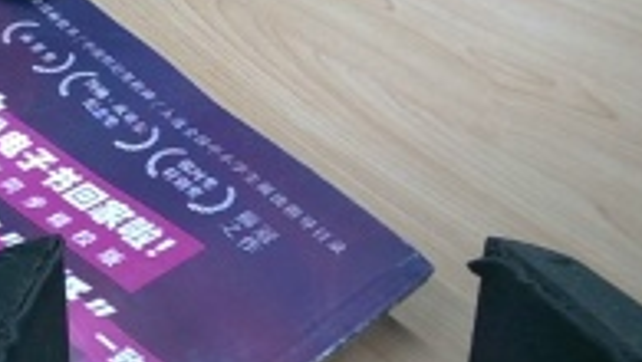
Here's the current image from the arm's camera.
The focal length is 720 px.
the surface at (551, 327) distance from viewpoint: 87 mm.
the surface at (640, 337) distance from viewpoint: 76 mm.
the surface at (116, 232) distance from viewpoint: 175 mm.
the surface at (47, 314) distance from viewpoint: 85 mm.
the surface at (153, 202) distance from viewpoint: 185 mm.
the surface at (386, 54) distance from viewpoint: 295 mm.
